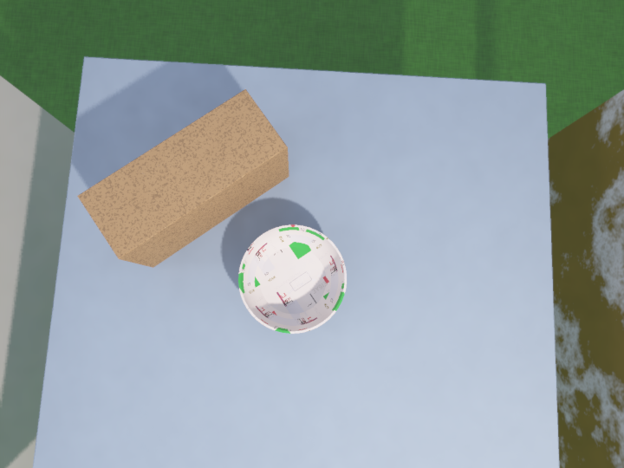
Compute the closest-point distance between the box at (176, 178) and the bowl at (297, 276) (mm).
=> 57mm.
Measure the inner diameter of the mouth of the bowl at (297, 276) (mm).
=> 133mm.
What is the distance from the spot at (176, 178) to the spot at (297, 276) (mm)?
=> 212mm.
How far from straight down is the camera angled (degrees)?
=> 9°.
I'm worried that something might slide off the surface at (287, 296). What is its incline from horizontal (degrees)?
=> 0°.
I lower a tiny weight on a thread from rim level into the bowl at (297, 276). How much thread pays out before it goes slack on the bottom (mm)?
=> 48mm.
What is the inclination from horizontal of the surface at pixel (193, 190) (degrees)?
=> 0°.
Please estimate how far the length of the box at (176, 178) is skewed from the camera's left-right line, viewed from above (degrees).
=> 35°.
